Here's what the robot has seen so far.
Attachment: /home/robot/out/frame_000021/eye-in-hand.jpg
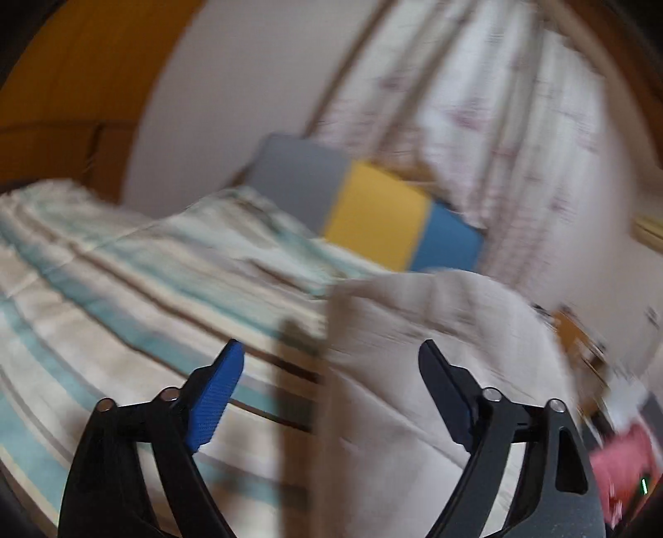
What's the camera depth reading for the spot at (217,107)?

42 in or so.

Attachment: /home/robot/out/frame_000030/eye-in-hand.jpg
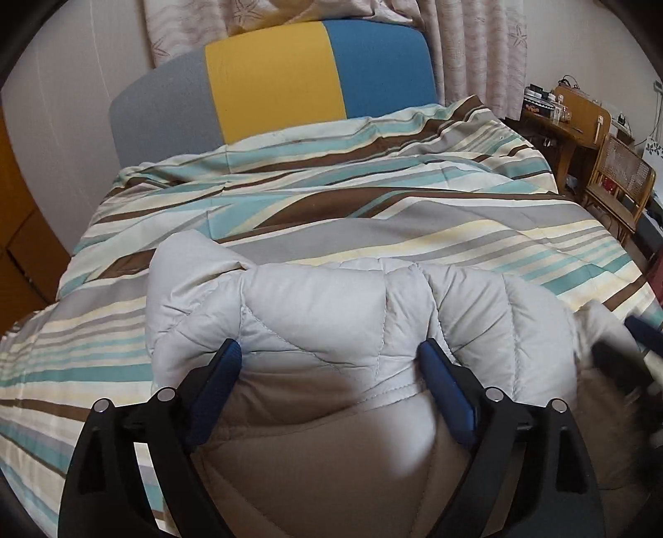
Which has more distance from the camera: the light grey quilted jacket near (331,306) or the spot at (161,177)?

The spot at (161,177) is further.

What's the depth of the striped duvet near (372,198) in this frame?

Around 11 in.

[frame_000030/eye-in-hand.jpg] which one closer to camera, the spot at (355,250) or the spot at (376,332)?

The spot at (376,332) is nearer the lens.

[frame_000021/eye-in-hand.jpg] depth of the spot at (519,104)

The camera is 34 in from the spot at (519,104).

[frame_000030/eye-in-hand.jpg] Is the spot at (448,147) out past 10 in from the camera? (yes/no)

yes

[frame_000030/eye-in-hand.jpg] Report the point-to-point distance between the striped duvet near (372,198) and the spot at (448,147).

That's roughly 19 in.

